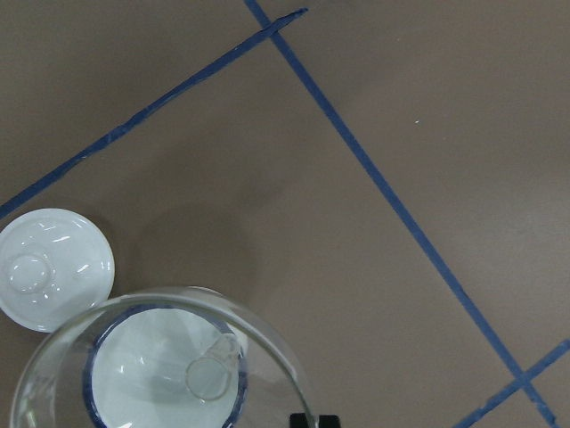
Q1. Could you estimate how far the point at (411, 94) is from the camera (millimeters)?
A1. Estimated at 387 millimeters.

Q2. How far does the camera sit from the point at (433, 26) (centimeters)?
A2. Depth: 39.0 centimeters.

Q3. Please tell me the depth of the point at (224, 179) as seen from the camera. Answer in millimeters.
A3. 378 millimeters, roughly.

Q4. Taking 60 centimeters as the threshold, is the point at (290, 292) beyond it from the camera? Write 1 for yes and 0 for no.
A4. 0

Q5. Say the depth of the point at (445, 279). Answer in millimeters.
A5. 379 millimeters or so.

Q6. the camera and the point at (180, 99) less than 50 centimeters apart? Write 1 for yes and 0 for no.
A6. 1

